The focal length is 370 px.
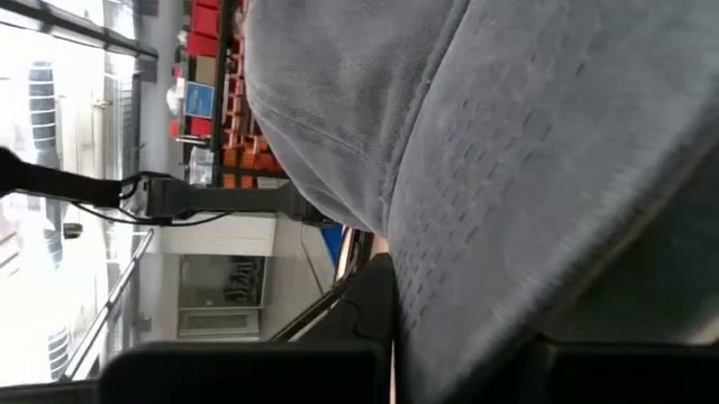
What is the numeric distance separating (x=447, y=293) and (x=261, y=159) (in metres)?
2.718

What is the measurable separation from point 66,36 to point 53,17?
261 mm

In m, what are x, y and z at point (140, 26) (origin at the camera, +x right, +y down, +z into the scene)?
(-2.616, -2.122, 4.267)

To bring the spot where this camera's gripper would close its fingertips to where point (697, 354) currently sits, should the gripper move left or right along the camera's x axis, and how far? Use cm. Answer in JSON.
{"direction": "right", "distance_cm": 2.2}

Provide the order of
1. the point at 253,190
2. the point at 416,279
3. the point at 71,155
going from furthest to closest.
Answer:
the point at 71,155, the point at 253,190, the point at 416,279

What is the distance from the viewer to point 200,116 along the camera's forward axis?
80.30 inches

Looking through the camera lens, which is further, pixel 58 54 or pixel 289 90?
pixel 58 54

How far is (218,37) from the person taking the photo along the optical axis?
1974 mm

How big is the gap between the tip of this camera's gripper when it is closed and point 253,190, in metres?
0.577

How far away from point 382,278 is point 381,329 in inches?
0.90

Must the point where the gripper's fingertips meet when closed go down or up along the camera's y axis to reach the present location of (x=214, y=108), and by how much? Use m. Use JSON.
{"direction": "up", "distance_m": 0.565}

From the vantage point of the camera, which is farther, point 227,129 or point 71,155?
point 71,155

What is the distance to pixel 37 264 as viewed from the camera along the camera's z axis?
3.475m

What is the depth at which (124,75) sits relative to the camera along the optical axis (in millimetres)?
4300

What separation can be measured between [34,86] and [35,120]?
0.970ft

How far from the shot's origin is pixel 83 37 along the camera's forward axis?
9.630ft

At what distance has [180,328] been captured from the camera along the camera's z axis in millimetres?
5242

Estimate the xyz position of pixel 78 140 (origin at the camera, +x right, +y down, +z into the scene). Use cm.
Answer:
(-302.1, -68.3, 383.1)

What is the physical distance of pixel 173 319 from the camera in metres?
5.211

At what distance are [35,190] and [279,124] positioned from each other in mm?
555

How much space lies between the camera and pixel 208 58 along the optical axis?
78.56 inches

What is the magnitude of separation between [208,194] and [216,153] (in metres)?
2.060

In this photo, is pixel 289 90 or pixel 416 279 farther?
pixel 289 90

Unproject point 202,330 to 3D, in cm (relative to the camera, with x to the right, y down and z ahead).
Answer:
(-233.4, 185.6, 531.8)

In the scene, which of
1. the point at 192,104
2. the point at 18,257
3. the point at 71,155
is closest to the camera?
the point at 192,104

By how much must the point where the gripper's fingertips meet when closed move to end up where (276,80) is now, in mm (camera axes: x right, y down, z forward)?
(-41, -63, 22)

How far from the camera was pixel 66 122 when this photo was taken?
143.44 inches
